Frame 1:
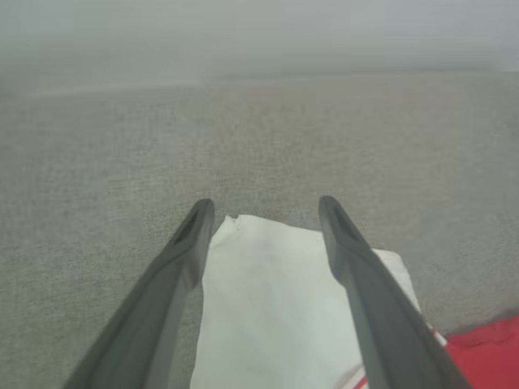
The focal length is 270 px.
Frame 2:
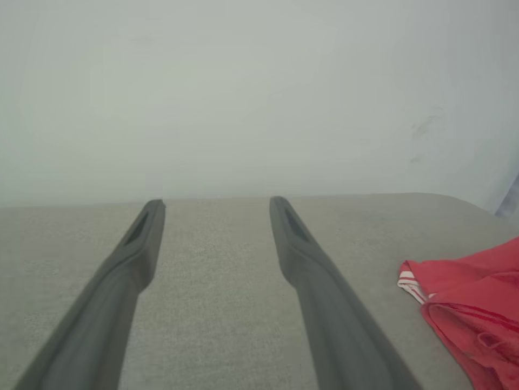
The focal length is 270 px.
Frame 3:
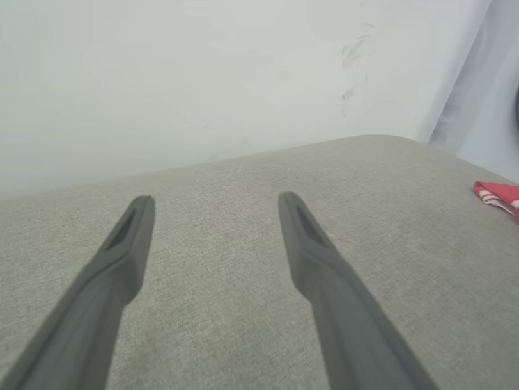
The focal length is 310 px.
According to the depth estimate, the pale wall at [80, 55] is 387 millimetres from the camera.
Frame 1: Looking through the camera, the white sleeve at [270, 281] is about 179 millimetres away.
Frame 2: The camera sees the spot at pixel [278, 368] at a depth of 223 millimetres.
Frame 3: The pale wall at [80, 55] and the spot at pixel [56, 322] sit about 436 millimetres from each other.
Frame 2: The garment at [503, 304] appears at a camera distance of 269 millimetres.
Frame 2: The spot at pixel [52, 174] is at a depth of 528 millimetres.
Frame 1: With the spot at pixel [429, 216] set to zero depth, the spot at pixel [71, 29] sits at 113 millimetres.
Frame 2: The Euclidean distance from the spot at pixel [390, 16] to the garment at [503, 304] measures 615 millimetres.
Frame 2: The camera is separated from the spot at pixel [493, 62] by 766 millimetres.
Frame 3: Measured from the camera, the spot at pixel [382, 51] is 745 millimetres away.
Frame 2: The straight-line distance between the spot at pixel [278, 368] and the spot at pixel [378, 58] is 686 millimetres.
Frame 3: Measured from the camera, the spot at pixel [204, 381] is 160 millimetres away.
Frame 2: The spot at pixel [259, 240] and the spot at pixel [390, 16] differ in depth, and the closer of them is the spot at pixel [259, 240].
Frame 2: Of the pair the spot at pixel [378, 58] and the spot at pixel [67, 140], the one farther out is the spot at pixel [378, 58].
